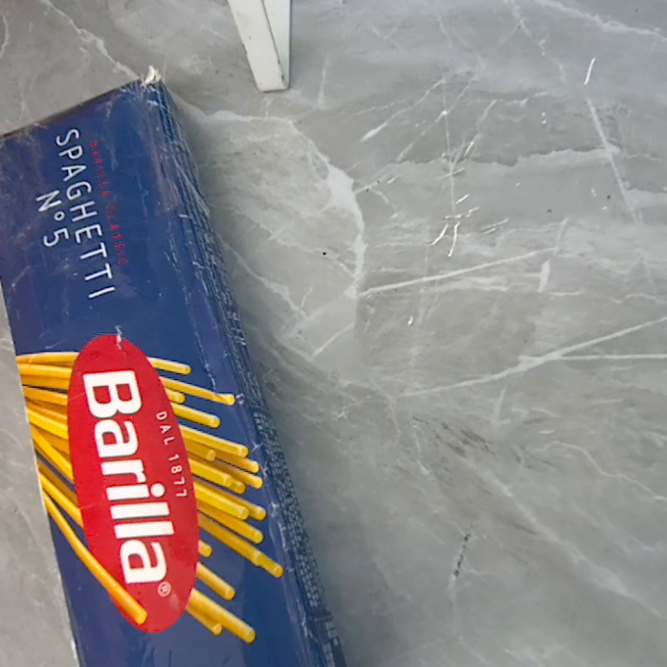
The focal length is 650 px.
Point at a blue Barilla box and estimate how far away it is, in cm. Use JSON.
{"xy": [145, 457], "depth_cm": 18.3}
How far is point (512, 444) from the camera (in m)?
0.21
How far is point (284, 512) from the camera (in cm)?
18.5
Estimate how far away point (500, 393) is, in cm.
21.7
